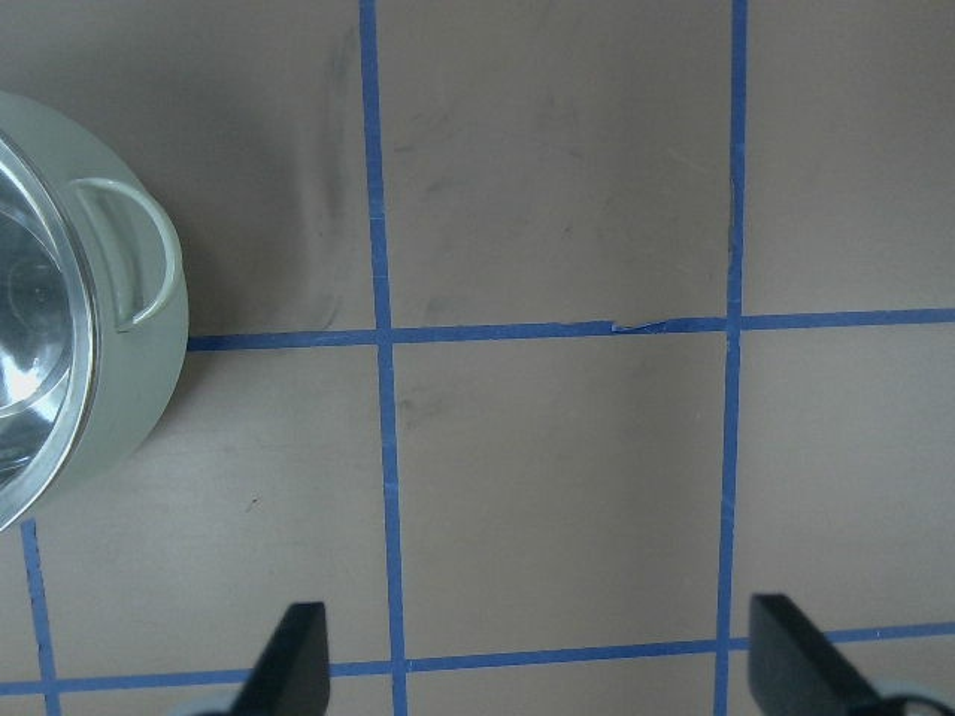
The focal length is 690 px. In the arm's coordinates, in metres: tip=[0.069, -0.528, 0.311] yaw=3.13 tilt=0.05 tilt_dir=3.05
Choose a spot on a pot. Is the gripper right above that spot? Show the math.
Pot: at (94, 316)
Where the gripper would land: (475, 400)
Gap right in the picture ≈ -0.179 m
Gap up in the picture ≈ 0.066 m
Picture right, in the arm's axes = (cos(yaw), sin(yaw)) = (cos(3.13), sin(3.13)) = (-1.000, 0.012)
Picture up, in the arm's axes = (-sin(yaw), cos(yaw)) = (-0.012, -1.000)
Move = gap right * picture right + gap up * picture up = -0.179 * (-1.000, 0.012) + 0.066 * (-0.012, -1.000) = (0.178, -0.068) m
Goal = tip + move = (0.069, -0.528) + (0.178, -0.068) = (0.247, -0.596) m
Distance to move = sqrt(0.178^2 + (-0.068)^2) = 0.191 m
Lined up (within 0.02 m)? 0.191 >= 0.02, so no
